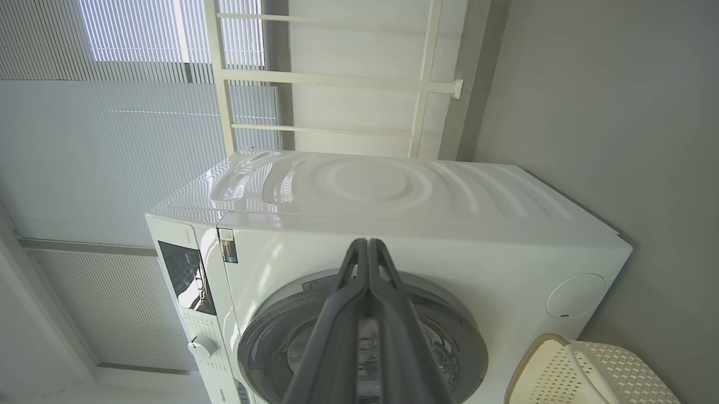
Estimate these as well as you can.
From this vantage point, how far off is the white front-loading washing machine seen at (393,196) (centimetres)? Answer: Approx. 47.7 cm
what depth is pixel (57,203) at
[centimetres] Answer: Approx. 116.4 cm
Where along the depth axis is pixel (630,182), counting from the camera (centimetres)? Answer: Approx. 42.7 cm
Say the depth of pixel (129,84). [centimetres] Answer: Approx. 96.4 cm
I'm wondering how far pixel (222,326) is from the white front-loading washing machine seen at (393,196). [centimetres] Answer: Approx. 39.1 cm
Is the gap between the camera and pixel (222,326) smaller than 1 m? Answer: Yes
